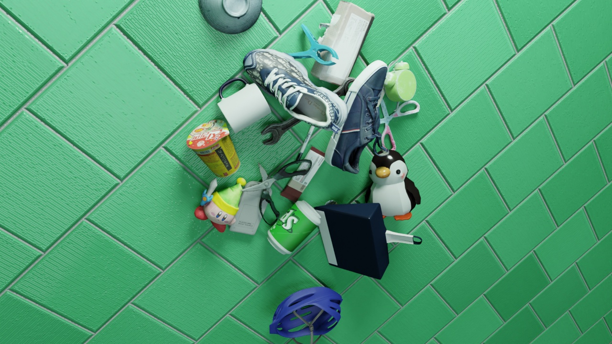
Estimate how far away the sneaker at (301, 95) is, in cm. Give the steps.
Edges: (250, 51), (340, 129)
True size across the line of sight ≈ 26.2 cm
Size in pixels = √((340 − 250)² + (129 − 51)²) = 119 px
Focal length ≈ 440 px
Depth = focal length × true size / size in pixels = 440 × 26.2 / 119 = 96.9 cm
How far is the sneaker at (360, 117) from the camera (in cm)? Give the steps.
Edges: (381, 61), (342, 170)
True size across the line of sight ≈ 28.8 cm
Size in pixels = √((381 − 342)² + (170 − 61)²) = 116 px
Depth = focal length × true size / size in pixels = 440 × 28.8 / 116 = 109.2 cm
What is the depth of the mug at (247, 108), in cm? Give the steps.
Edges: (228, 79), (254, 123)
True size across the line of sight ≈ 11.6 cm
Size in pixels = √((254 − 228)² + (123 − 79)²) = 51 px
Depth = focal length × true size / size in pixels = 440 × 11.6 / 51 = 100.1 cm
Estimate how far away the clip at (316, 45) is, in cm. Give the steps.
Edges: (302, 24), (335, 64)
True size across the line of sight ≈ 11.7 cm
Size in pixels = √((335 − 302)² + (64 − 24)²) = 52 px
Depth = focal length × true size / size in pixels = 440 × 11.7 / 52 = 99.0 cm
